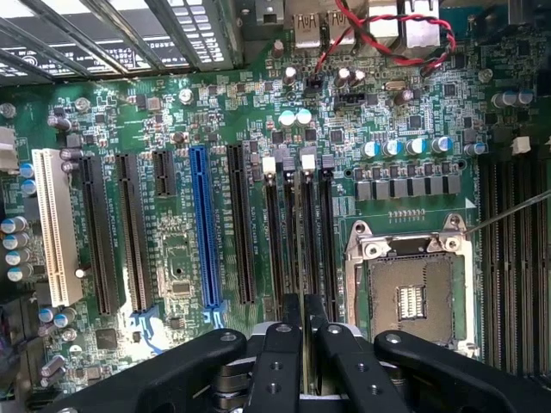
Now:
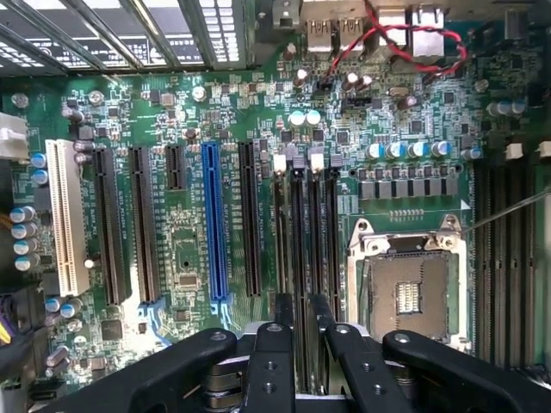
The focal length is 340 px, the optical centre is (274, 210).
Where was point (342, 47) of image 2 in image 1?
[331, 41]
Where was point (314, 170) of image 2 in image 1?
[306, 172]
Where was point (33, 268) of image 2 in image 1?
[26, 278]
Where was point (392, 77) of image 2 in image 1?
[387, 71]
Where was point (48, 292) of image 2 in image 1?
[41, 303]
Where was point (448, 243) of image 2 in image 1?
[452, 244]
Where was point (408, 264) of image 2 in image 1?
[410, 267]
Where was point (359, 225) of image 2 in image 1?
[356, 228]
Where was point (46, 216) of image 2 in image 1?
[37, 226]
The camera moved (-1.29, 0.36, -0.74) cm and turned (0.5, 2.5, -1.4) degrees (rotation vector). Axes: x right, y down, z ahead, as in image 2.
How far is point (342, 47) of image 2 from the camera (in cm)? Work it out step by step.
Same point in image 1: (331, 41)
Lens distortion: small
With the camera's turn undone = (331, 41) rotated by (-0.5, -2.5, 1.4) degrees = (320, 47)
Disparity in x = 320 - 342 = -22 px
Pixels from centre = 320 - 274 = 46 px
Depth = (focal length * move right - pixels from centre * move ahead) / disparity = (340 * (-1.29) - 46 * (-0.74)) / (-22) = (-438.6 - (-34.04)) / (-22) = -404.56 / (-22) = 18.4 cm
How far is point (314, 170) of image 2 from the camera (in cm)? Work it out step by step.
Same point in image 1: (306, 172)
Lens distortion: small
With the camera's turn undone = (306, 172) rotated by (-0.5, -2.5, 1.4) degrees = (292, 176)
Disparity in x = 292 - 314 = -22 px
Pixels from centre = 292 - 274 = 18 px
Depth = (focal length * move right - pixels from centre * move ahead) / disparity = (340 * (-1.29) - 18 * (-0.74)) / (-22) = (-438.6 - (-13.32)) / (-22) = -425.28 / (-22) = 19.3 cm
